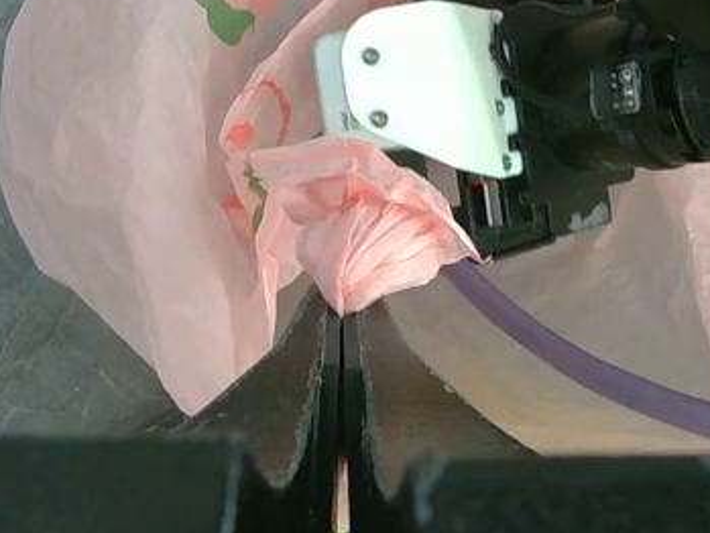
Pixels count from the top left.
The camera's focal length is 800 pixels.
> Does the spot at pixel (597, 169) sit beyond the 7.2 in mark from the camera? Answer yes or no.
Yes
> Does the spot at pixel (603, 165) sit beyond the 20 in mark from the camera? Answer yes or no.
No
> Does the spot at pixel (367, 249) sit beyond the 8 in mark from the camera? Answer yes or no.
No
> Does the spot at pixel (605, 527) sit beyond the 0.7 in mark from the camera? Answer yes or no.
Yes
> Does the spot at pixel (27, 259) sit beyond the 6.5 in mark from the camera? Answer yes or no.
Yes
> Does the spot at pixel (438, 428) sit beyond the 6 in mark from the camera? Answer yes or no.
No
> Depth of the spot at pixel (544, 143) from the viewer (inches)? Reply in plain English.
I'd say 11.2 in.
